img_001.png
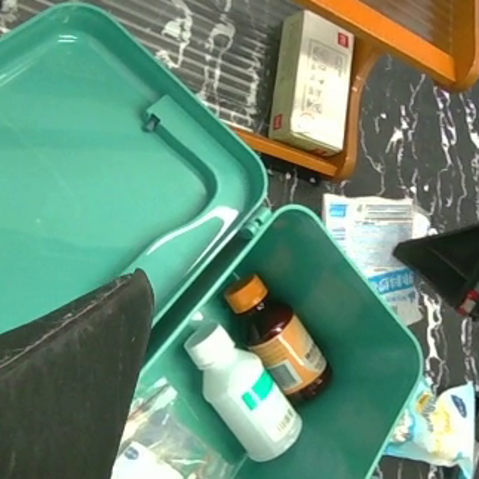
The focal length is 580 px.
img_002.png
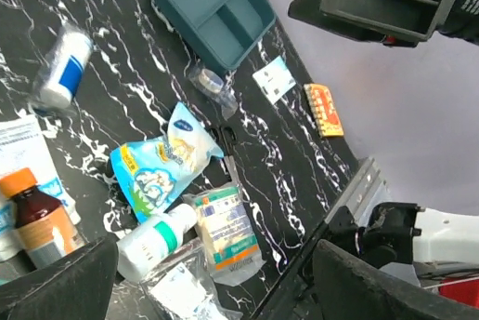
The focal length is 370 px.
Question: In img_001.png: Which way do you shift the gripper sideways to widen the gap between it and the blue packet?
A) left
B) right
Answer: A)

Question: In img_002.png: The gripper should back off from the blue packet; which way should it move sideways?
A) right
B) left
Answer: A)

